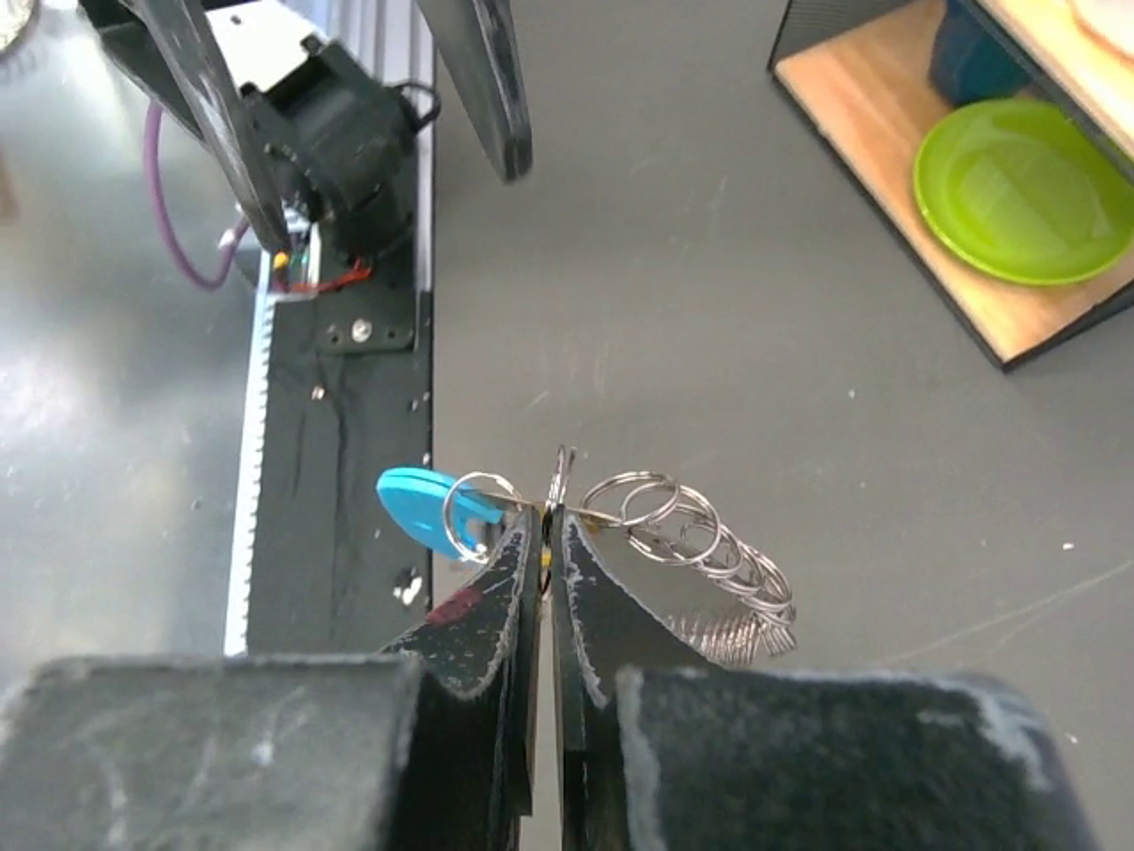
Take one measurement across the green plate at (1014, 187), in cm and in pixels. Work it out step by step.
Physical size ≈ 14.8 cm
Edges: (944, 119), (1097, 272)
Apparent size = √((1097 − 944)² + (272 − 119)²) = 216 px
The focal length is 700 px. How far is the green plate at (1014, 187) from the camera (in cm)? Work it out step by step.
Distance = focal length × physical size ÷ apparent size = 700 × 14.8 ÷ 216 = 48.0 cm
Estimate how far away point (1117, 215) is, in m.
0.463
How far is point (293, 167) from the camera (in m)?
0.387
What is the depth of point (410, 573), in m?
0.441
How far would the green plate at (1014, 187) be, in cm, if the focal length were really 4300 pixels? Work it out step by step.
Distance = focal length × physical size ÷ apparent size = 4300 × 14.8 ÷ 216 = 294.6 cm
